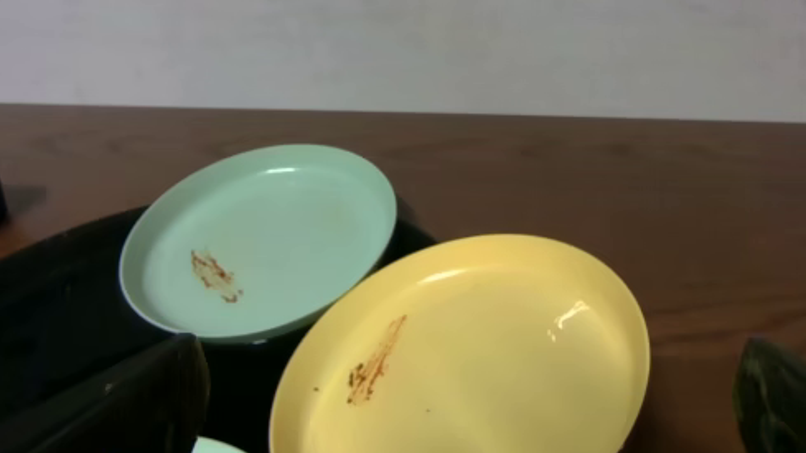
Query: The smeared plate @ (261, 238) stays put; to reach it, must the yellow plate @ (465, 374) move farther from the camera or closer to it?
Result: farther
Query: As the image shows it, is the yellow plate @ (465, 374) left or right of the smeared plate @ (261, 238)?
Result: right
